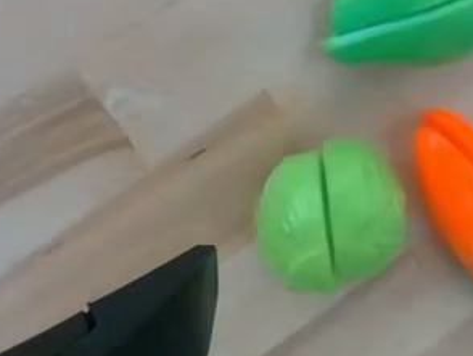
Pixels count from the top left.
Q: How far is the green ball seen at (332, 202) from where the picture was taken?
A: 15.9 cm.
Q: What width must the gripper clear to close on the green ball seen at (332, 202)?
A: 5.0 cm.
